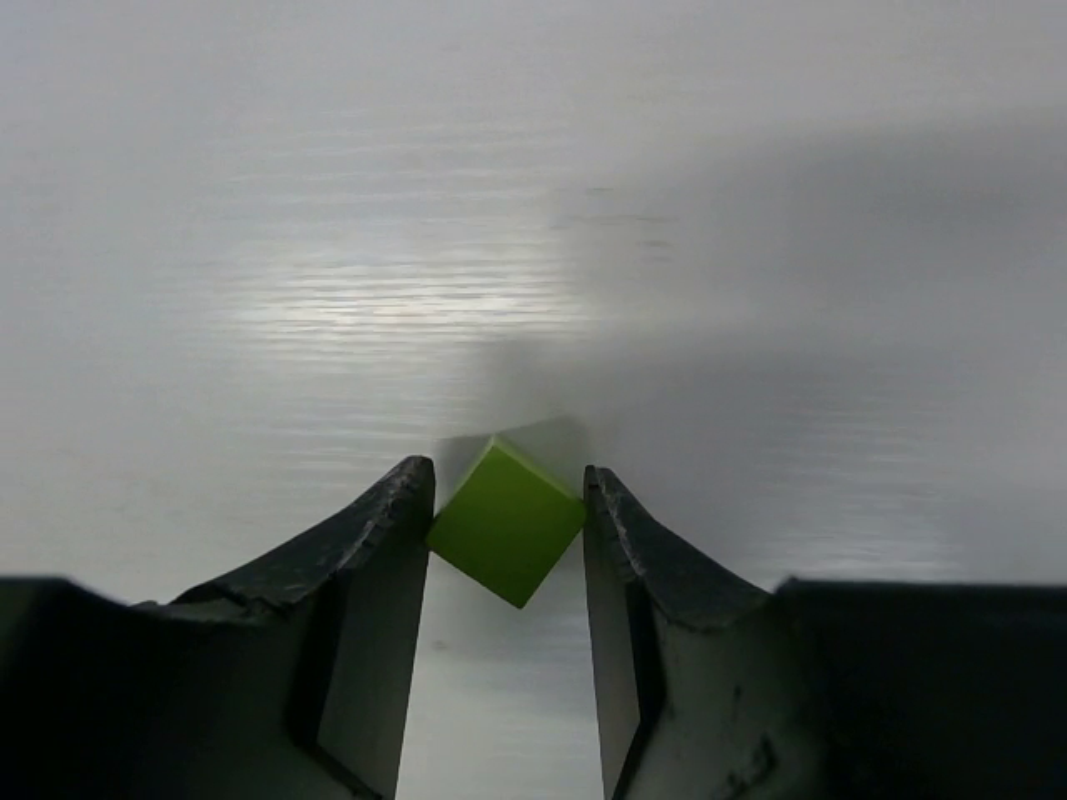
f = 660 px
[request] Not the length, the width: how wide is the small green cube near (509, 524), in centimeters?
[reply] 2.5 cm
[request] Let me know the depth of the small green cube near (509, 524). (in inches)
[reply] 5.3 in
